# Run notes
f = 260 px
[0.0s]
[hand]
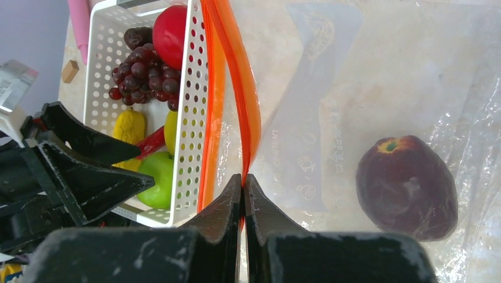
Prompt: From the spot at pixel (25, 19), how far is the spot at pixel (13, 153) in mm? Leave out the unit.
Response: 510

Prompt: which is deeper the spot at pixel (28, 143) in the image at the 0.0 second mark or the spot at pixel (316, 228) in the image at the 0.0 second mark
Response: spot at pixel (316, 228) in the image at the 0.0 second mark

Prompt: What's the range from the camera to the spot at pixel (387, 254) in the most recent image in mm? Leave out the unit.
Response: 32

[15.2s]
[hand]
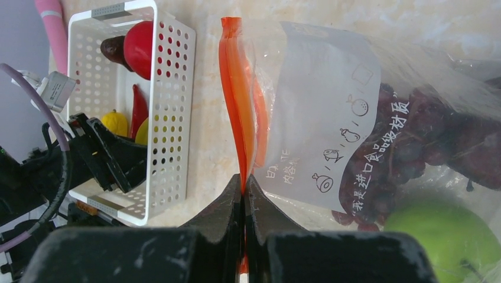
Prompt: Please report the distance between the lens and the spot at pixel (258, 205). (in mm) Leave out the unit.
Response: 96

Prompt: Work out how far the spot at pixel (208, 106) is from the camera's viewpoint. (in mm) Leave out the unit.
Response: 381

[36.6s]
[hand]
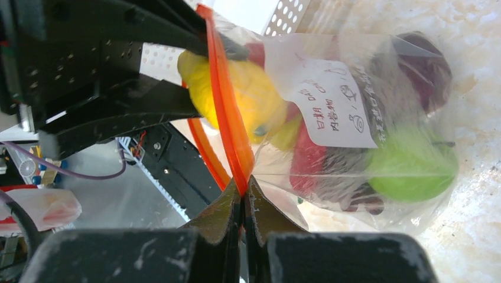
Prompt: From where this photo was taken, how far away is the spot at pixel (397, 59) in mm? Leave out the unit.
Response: 283

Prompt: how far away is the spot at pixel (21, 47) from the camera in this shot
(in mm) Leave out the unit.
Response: 107

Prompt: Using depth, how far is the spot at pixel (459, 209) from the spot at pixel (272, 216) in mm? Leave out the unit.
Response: 287

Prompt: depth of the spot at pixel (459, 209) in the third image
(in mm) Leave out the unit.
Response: 269

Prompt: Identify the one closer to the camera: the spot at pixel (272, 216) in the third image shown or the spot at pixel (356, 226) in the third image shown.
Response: spot at pixel (272, 216) in the third image shown

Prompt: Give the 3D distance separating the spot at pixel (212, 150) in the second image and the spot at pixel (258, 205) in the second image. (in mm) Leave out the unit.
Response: 291

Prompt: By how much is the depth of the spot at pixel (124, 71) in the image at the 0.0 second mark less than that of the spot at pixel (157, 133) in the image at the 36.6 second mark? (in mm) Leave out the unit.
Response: 140

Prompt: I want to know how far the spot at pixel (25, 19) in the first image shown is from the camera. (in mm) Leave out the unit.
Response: 560

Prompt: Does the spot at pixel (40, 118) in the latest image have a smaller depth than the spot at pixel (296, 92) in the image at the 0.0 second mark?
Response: yes

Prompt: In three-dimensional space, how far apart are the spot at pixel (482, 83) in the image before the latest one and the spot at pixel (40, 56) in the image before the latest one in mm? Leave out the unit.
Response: 857

